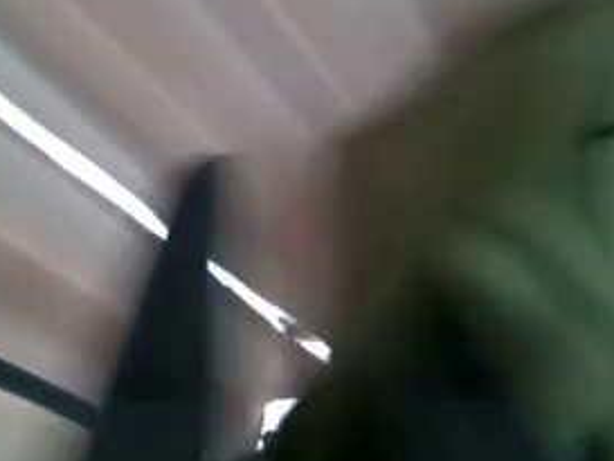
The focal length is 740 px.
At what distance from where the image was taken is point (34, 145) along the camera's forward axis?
0.669 m

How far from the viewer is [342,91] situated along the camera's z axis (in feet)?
3.036

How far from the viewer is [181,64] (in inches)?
29.92

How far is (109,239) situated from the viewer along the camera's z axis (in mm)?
807

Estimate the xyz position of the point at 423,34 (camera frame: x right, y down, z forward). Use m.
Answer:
(0.146, -0.252, 0.963)

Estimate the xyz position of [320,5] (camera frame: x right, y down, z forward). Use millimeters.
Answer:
(12, -255, 835)

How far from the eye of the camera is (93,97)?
2.249 ft

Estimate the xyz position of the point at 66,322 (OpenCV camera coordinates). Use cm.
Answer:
(-29.1, 11.1, 86.6)

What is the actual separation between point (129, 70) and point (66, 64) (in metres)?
0.081

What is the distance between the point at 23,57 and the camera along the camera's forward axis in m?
0.607

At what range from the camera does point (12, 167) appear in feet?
2.217

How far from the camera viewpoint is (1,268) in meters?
0.777

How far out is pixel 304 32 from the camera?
0.841 meters
